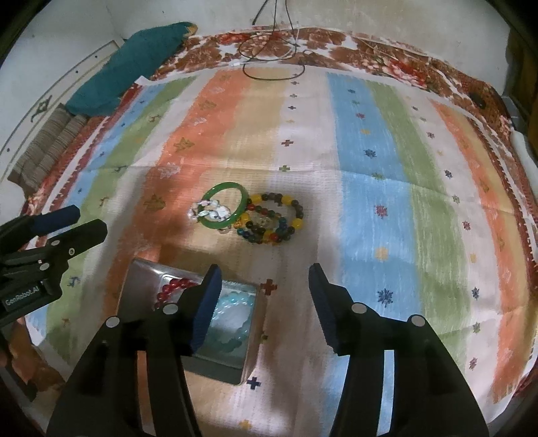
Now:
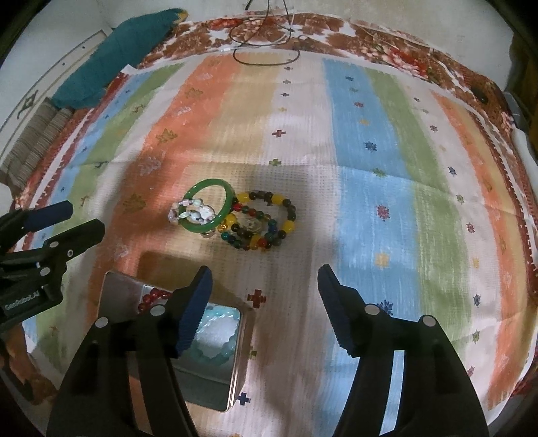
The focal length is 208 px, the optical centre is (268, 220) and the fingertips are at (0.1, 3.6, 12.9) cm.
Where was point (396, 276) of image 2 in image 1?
[395, 268]
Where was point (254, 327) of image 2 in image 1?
[266, 313]
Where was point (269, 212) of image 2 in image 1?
[280, 211]
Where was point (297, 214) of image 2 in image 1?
[304, 213]
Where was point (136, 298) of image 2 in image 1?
[154, 288]
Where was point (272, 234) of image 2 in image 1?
[282, 230]
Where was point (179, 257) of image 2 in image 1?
[197, 251]
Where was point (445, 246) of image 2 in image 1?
[442, 242]
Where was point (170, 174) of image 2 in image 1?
[189, 178]
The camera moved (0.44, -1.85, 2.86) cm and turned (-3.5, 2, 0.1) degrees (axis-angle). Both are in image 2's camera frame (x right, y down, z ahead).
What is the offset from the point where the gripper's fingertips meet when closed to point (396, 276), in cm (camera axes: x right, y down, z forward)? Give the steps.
In image 1: (395, 268)
Lens distortion: too large to triangulate
Depth by eye ≈ 19.7 cm
Right of the camera ≈ 14.5 cm
Down from the camera ≈ 6.4 cm
From the fingertips = (right, down, depth) - fingertips = (14.5, 6.4, 19.7) - (0.1, 3.6, 12.9) = (14.4, 2.8, 6.8) cm
If I closed now, would that point be between the fingertips? no
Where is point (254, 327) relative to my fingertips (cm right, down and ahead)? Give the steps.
In image 1: (266, 313)
Lens distortion: too large to triangulate
Depth by eye ≈ 18.6 cm
Right of the camera ≈ -1.4 cm
Down from the camera ≈ 10.6 cm
From the fingertips = (right, down, depth) - fingertips = (-1.4, 10.6, 18.6) - (0.1, 3.6, 12.9) = (-1.5, 7.0, 5.7) cm
If I closed now, would that point be between the fingertips? no
